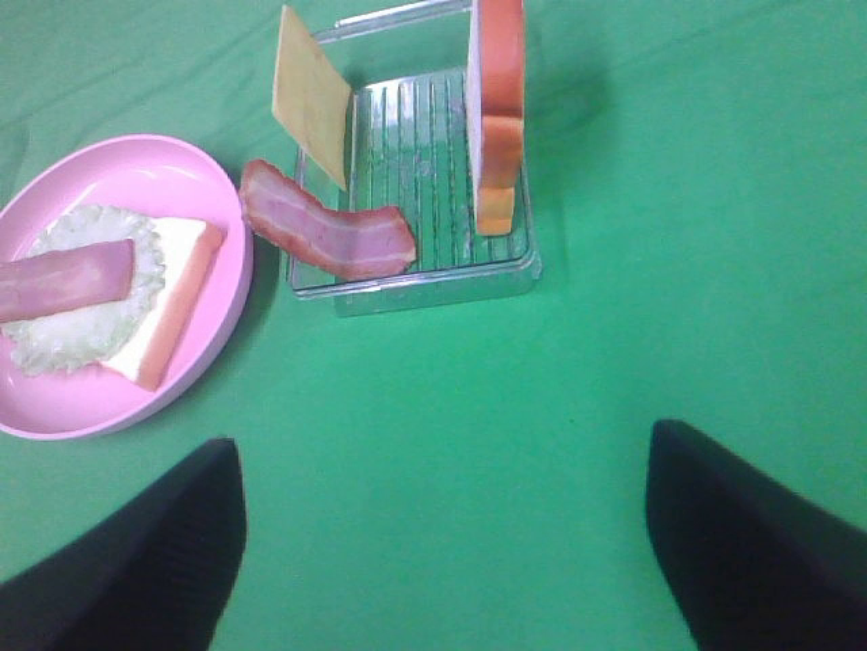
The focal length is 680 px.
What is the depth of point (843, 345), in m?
0.319
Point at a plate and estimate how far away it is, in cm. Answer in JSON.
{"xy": [145, 172], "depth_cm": 47.2}
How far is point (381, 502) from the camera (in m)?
0.348
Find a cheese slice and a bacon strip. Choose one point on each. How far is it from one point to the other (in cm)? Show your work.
Cheese slice: at (191, 243), depth ≈ 42.1 cm
Bacon strip: at (362, 244), depth ≈ 40.8 cm
Offset in the image plane ≈ 10.7 cm
Depth offset = 42.1 - 40.8 = 1.3 cm
Straight-line distance = sqrt(offset in the image plane^2 + depth offset^2) = sqrt(10.7^2 + 1.3^2) = 10.8 cm
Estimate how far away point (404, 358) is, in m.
0.376
